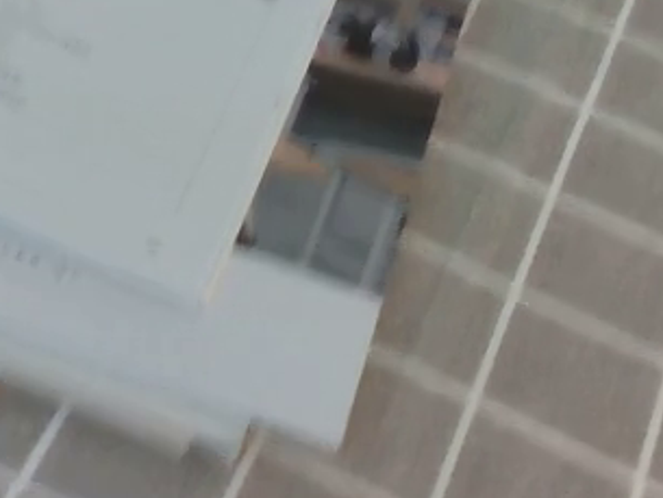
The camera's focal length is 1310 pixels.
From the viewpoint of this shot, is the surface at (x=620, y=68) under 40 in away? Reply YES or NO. YES
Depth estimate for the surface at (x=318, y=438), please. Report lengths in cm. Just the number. 33.1
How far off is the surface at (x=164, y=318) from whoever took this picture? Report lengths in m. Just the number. 0.337
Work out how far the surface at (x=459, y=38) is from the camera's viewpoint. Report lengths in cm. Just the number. 42.7
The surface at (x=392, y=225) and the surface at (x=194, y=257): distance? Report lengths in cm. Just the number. 5.9
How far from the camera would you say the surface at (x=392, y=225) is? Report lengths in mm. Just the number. 372
